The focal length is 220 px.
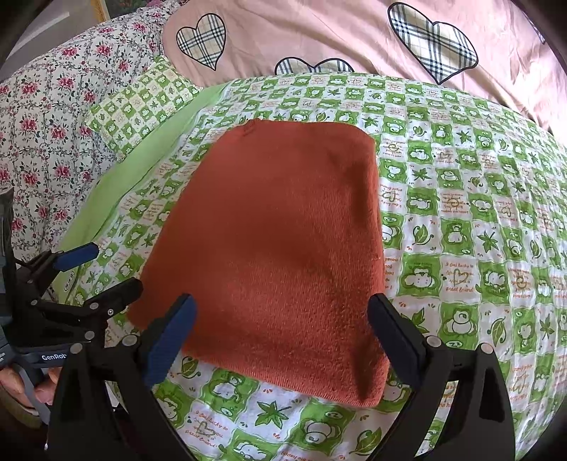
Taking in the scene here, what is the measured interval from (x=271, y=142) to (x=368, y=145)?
126 millimetres

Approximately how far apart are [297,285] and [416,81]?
47.9 cm

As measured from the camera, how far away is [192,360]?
0.515 feet

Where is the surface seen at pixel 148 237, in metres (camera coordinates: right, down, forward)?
(-0.188, 0.005, 0.268)

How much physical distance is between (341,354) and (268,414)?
7.7cm

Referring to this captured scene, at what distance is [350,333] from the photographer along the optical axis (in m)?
0.128

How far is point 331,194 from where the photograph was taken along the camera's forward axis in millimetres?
192

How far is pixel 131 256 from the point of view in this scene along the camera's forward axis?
0.822 feet

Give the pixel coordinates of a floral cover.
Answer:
(43, 106)

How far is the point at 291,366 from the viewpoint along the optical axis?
0.408 feet

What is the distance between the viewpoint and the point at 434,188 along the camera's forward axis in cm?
21.2

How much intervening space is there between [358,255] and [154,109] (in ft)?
2.237

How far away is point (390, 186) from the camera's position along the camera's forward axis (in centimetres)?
23.3

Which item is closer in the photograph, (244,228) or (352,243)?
(352,243)

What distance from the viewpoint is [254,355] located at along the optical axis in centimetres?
13.1

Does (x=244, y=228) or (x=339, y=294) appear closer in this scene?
(x=339, y=294)

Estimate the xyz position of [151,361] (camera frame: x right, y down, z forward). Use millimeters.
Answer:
(-48, 48, 60)

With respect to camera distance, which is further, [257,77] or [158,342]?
[257,77]
